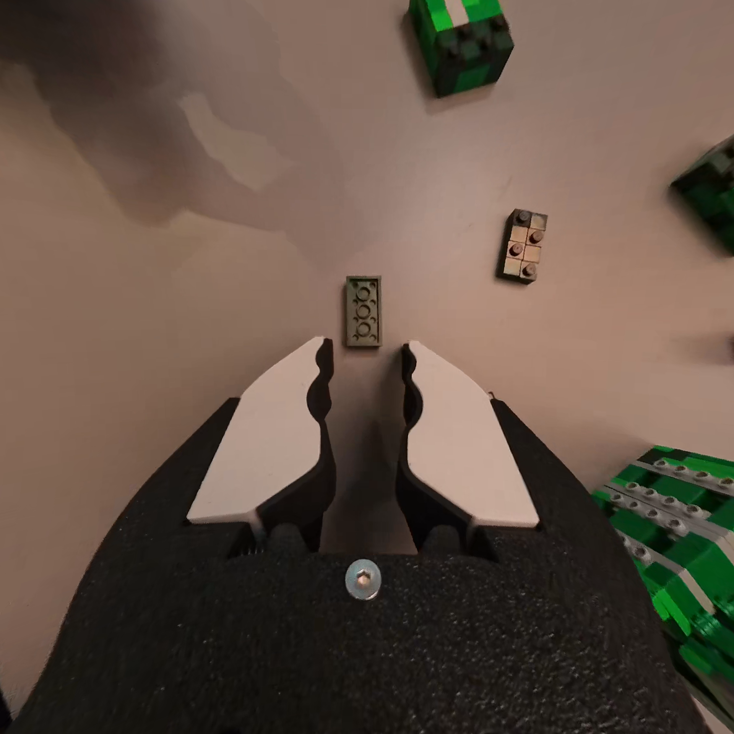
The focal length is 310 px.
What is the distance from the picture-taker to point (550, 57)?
0.155 m

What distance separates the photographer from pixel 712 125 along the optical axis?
156 millimetres

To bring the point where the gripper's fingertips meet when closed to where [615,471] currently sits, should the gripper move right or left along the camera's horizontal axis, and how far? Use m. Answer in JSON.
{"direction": "right", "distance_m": 0.119}

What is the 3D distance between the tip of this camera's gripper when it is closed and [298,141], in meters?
0.106

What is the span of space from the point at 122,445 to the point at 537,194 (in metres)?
0.231

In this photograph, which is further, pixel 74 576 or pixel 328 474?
pixel 74 576

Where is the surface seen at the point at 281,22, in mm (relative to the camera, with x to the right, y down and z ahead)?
(-42, -170, 152)

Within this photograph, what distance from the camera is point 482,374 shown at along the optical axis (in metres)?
0.148

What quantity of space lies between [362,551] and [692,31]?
0.308m

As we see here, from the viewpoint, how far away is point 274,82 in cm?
15.1

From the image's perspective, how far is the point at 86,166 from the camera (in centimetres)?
14.6

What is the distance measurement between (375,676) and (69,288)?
190 millimetres

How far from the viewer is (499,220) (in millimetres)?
151

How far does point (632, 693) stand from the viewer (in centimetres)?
3.9

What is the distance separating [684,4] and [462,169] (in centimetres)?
14.6

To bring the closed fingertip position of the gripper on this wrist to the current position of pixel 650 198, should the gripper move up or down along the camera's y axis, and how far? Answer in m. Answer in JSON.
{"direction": "up", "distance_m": 0.074}

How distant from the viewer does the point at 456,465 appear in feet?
0.239

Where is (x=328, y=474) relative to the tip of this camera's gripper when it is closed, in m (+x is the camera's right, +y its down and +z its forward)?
(-0.010, 0.036, -0.068)

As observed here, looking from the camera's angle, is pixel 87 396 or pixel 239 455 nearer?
pixel 239 455

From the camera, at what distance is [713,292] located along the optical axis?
0.499 ft

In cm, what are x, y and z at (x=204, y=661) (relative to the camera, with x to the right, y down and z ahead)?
(-2.2, 3.9, 4.1)

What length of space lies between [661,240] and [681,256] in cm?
1.3

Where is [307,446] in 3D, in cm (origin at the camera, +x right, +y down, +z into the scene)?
(-1.5, 2.0, 7.7)

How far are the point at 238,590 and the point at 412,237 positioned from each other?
5.80 inches
